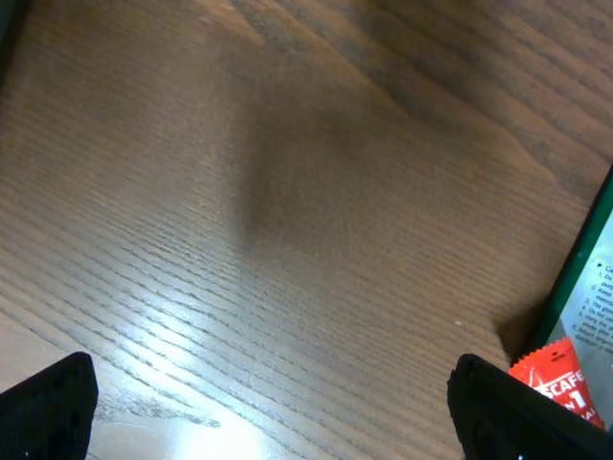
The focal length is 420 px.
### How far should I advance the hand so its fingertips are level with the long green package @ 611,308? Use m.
Approx. 0.088 metres.

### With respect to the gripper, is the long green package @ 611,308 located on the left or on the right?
Right for the long green package @ 611,308.

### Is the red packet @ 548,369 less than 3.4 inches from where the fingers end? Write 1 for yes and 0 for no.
0

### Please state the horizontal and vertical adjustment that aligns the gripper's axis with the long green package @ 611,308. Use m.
You'd move 0.163 metres right and 0.046 metres down.

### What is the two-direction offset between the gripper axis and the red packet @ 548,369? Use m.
It's 0.132 metres right and 0.072 metres down.

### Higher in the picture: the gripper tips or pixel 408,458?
The gripper tips are higher in the picture.

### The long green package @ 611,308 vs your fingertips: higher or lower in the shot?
In the shot, the long green package @ 611,308 appears higher than the fingertips.

